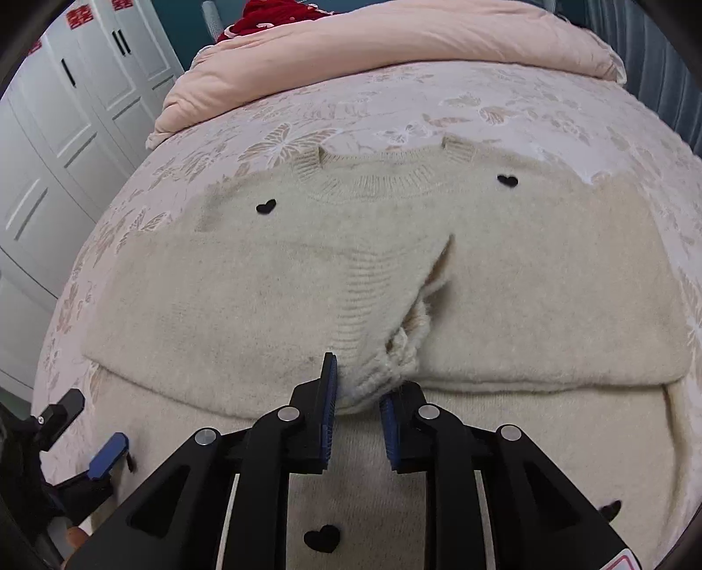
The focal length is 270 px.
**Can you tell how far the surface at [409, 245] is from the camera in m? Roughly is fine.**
0.17 metres

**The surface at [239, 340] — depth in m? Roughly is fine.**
0.15 metres

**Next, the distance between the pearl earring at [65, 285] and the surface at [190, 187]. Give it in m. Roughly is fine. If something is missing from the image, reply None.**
None

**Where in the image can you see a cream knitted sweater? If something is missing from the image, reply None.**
[272, 280]

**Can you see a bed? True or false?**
true

